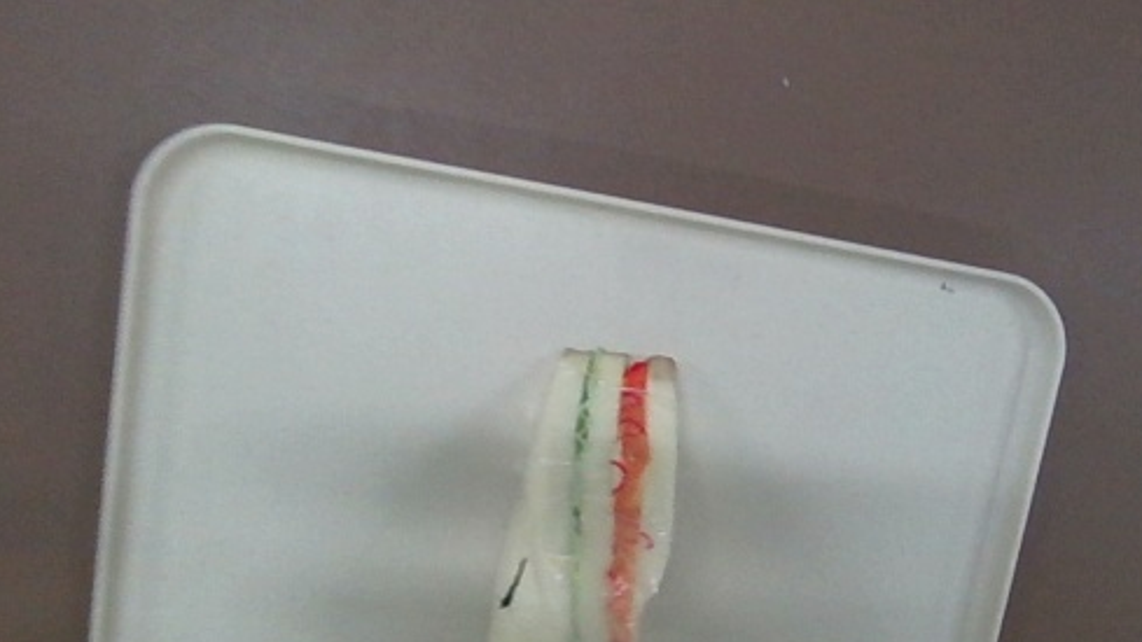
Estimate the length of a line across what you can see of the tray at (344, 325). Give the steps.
Actual size: about 38.0 cm
Opposite edges: (108, 446), (1016, 542)
Size in pixels = sqrt((1016 - 108)^2 + (542 - 446)^2) = 913 px
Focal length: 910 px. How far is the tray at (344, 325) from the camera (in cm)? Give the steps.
Depth = focal length * actual size / size in pixels = 910 * 38.0 / 913 = 37.9 cm
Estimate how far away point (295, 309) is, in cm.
34.8
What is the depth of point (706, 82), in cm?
35.7
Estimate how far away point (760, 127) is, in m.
0.362
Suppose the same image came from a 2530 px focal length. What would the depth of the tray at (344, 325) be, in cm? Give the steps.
Depth = focal length * actual size / size in pixels = 2530 * 38.0 / 913 = 105.3 cm
